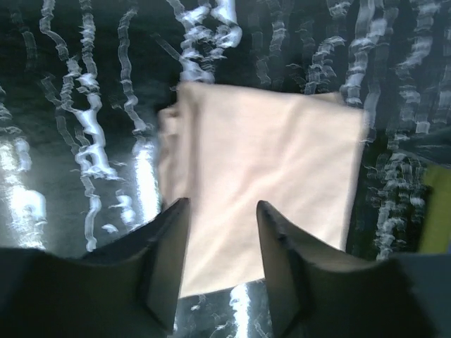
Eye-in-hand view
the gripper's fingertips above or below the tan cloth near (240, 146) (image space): below
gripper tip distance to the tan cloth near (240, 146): 12.6 cm
